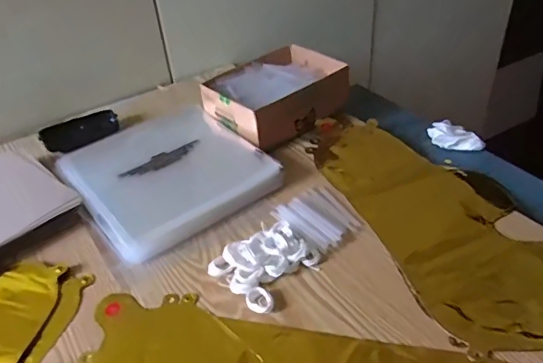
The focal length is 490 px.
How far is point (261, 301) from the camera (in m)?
0.461
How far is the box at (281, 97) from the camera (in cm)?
71.1
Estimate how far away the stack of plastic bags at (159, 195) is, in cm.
62.5
